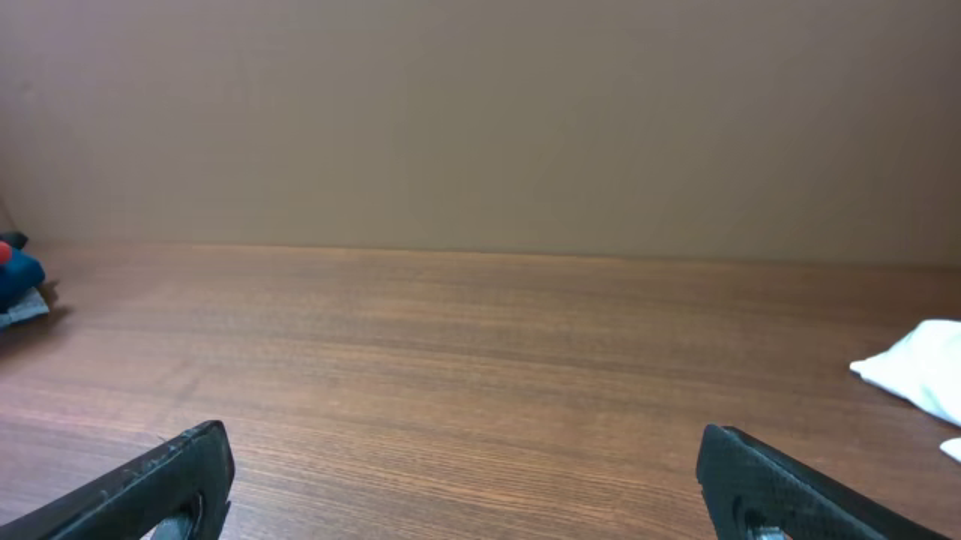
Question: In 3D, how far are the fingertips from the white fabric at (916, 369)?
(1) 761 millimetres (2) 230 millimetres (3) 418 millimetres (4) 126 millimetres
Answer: 3

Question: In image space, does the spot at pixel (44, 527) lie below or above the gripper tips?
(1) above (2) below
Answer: 2

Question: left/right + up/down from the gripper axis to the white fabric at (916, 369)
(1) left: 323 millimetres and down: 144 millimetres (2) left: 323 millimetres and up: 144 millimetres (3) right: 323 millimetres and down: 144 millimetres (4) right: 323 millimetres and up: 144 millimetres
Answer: 3

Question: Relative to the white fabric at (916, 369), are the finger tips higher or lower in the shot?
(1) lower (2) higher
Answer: 1

